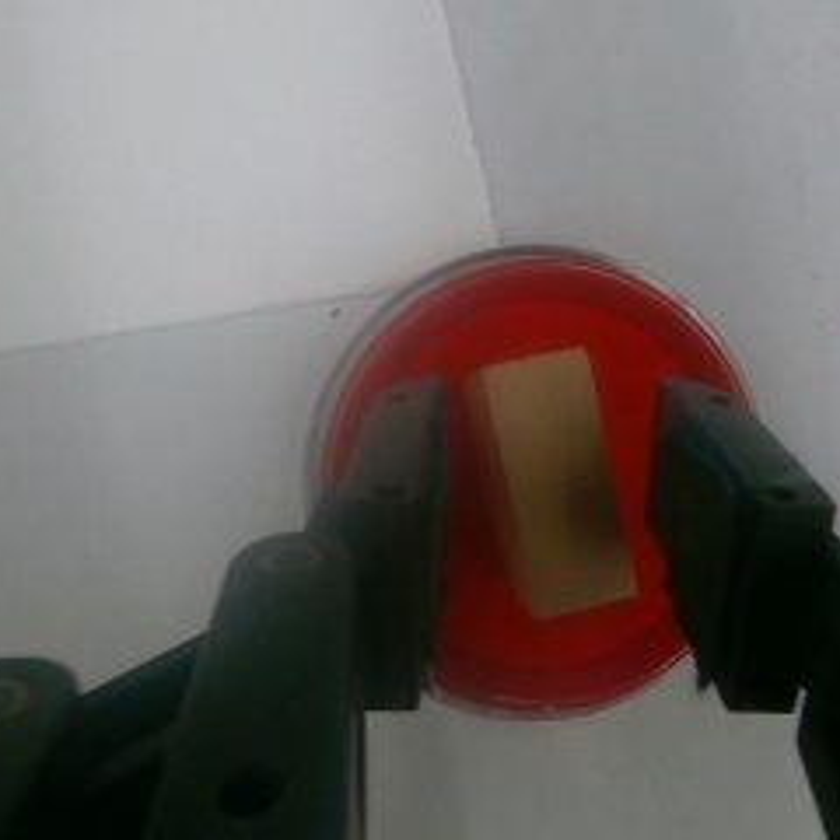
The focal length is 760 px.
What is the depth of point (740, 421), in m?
0.092
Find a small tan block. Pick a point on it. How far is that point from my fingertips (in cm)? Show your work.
Where the fingertips would meet: at (548, 478), depth: about 11.2 cm
Small tan block: at (533, 397), depth: about 9.8 cm
Ahead = object depth - fingertip depth = 9.8 - 11.2 = -1.4 cm
Right of the fingertips: about -0.3 cm
Down from the fingertips: about -1.1 cm
Distance = sqrt(ahead^2 + right^2 + down^2) = sqrt((-1.4)^2 + (-0.3)^2 + (-1.1)^2) = 1.8 cm
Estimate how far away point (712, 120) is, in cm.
14.6
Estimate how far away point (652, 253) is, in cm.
14.5
